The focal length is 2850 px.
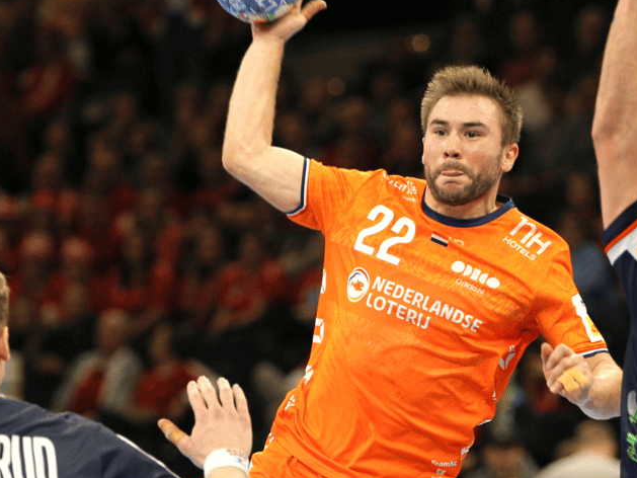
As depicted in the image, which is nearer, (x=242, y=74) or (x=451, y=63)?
(x=242, y=74)

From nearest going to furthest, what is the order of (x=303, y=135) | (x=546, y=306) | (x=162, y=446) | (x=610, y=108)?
(x=610, y=108) < (x=546, y=306) < (x=162, y=446) < (x=303, y=135)

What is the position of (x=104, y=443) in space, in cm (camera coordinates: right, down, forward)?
(-60, 57, 805)

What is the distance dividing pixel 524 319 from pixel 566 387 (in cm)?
197

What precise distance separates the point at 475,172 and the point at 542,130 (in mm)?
18598

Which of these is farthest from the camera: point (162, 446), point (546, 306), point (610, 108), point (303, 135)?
point (303, 135)

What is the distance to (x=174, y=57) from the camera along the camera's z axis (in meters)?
37.3

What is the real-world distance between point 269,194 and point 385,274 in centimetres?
60

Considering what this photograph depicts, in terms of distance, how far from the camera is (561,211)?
26502 millimetres

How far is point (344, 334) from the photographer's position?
1122cm

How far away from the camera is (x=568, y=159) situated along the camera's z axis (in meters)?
28.9

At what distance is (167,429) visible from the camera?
8875 millimetres

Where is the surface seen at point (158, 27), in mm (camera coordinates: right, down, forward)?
(-2113, -2789, 37829)

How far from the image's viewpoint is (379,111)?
3414 cm

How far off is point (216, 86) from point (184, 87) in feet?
1.40

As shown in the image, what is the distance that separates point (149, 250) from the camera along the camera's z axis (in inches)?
1297

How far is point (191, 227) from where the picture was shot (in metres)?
32.6

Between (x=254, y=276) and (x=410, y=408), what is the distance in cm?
1917

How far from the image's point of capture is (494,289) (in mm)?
11179

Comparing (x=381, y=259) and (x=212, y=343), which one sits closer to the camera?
(x=381, y=259)

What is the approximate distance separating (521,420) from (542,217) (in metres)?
3.40

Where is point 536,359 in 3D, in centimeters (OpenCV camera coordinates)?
(186, 102, 2429)
